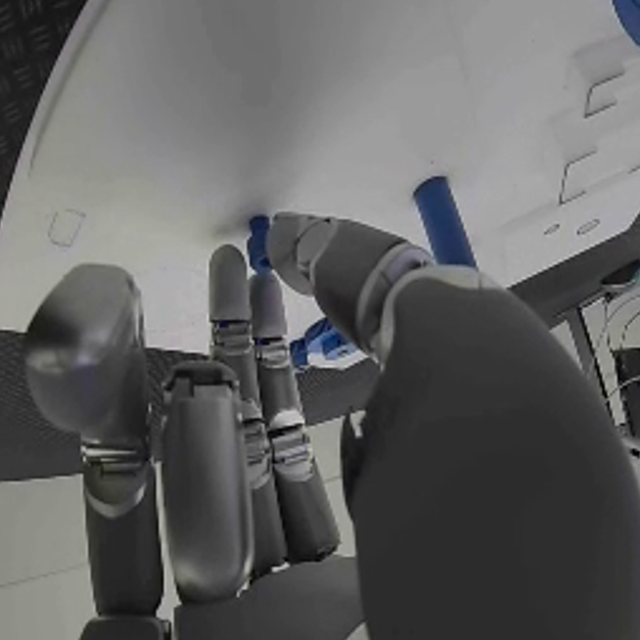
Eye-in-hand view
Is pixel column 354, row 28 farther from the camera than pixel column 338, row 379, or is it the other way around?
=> pixel column 338, row 379
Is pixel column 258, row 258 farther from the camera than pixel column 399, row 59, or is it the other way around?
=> pixel column 258, row 258
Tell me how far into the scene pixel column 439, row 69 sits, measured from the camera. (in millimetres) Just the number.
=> 103
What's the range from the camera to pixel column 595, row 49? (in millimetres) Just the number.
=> 94
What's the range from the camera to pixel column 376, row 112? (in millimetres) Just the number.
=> 114
